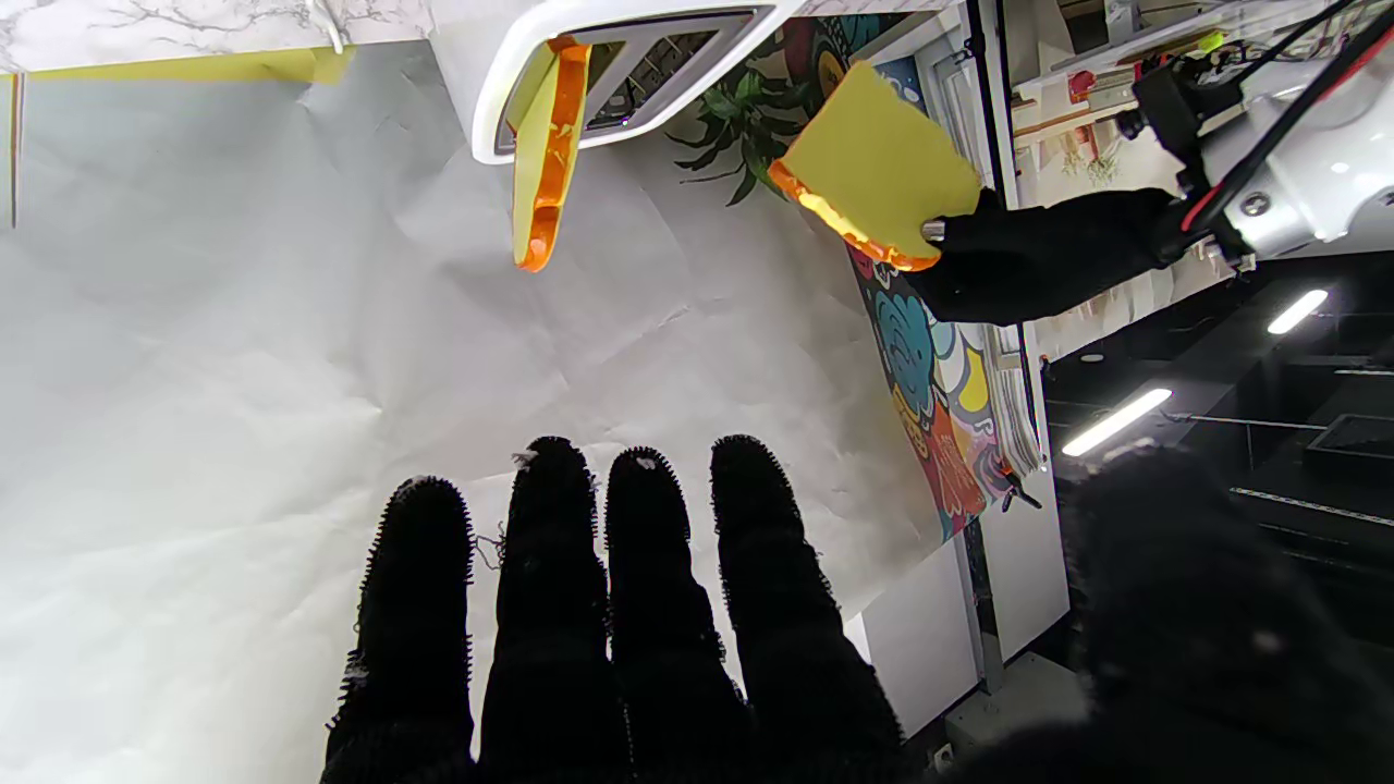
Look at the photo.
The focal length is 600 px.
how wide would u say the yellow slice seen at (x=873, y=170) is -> Approximately 10.9 centimetres
